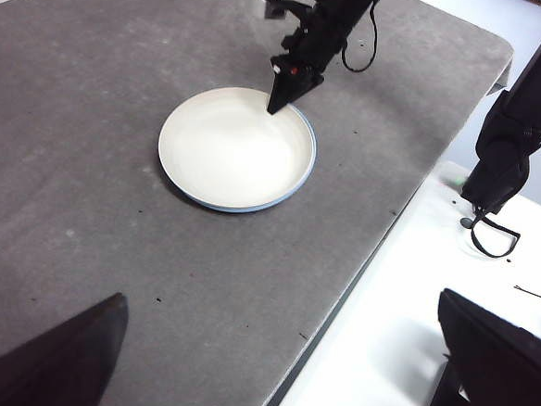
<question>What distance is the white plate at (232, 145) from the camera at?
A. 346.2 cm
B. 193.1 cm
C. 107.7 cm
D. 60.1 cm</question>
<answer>D</answer>
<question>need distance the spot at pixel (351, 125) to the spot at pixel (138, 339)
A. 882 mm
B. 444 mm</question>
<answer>B</answer>
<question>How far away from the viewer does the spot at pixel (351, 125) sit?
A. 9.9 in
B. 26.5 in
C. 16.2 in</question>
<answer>B</answer>
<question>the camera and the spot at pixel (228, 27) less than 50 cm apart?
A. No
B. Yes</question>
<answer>A</answer>
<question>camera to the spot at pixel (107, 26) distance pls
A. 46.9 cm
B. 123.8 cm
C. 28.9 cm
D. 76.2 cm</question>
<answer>D</answer>
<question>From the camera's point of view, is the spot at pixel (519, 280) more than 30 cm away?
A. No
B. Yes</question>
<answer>B</answer>
